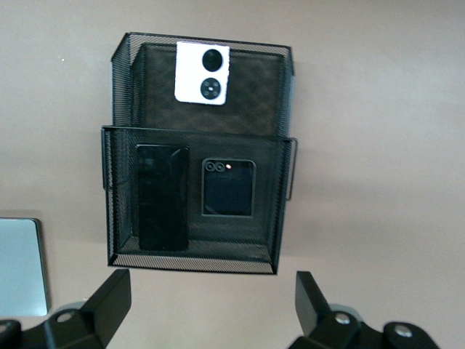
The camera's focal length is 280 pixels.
The remaining forward travel before the fingers are even with the slab is 0.23 m.
The fingertips will meet the squarish black phone at (228, 188) after a gripper-frame move of 0.00 m to the right, 0.02 m up and 0.23 m forward.
The TCP reaches the lilac-white phone at (203, 73) after a tool-frame translation of 0.03 m to the left, 0.18 m up and 0.27 m forward.
The lateral offset of the slab from the gripper fingertips is 0.09 m to the left.
